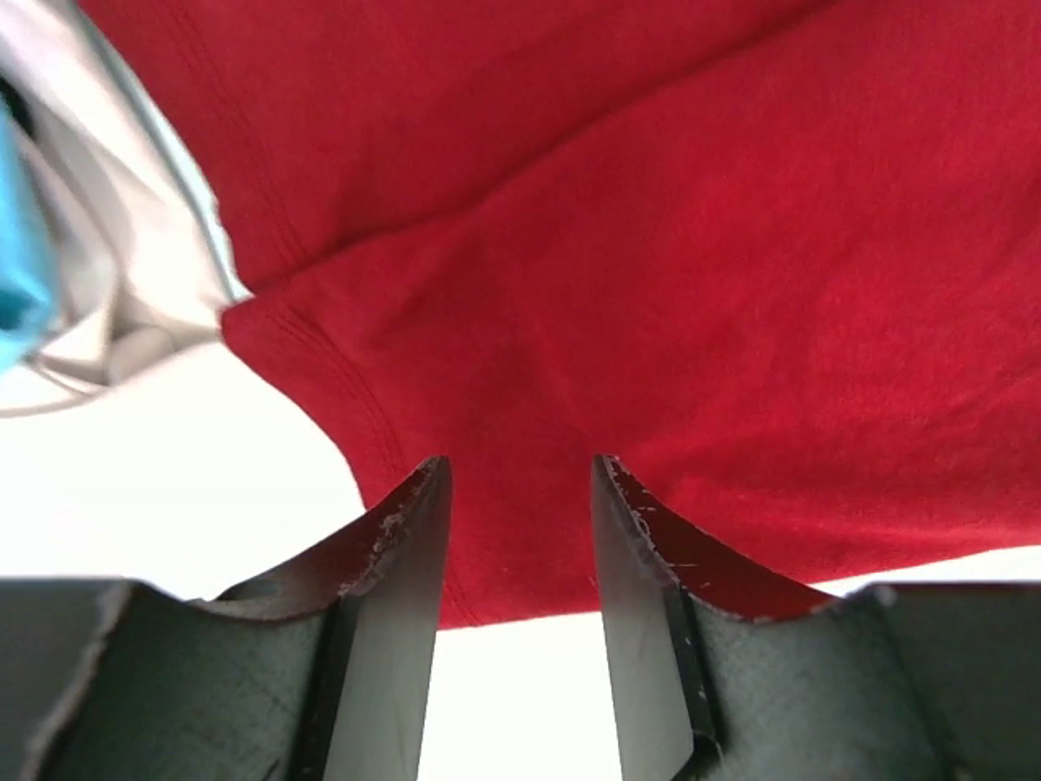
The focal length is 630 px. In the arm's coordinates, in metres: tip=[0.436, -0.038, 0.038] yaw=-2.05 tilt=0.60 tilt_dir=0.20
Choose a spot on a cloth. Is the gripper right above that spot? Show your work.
Cloth: at (718, 243)
Going straight down, the gripper lands at: (545, 433)
Offset right in the picture ≈ 0.038 m
Offset up in the picture ≈ 0.051 m
Picture right, in the arm's axes = (cos(yaw), sin(yaw)) = (cos(-2.05), sin(-2.05)) = (-0.461, -0.887)
Picture up, in the arm's axes = (-sin(yaw), cos(yaw)) = (0.887, -0.461)
Move = offset right * picture right + offset up * picture up = 0.038 * (-0.461, -0.887) + 0.051 * (0.887, -0.461) = (0.028, -0.057) m
Target = tip + move = (0.436, -0.038) + (0.028, -0.057) = (0.464, -0.095) m
Distance to move = sqrt(0.028^2 + (-0.057)^2) = 0.064 m
Lined up (within 0.02 m)? 0.064 >= 0.02, so no
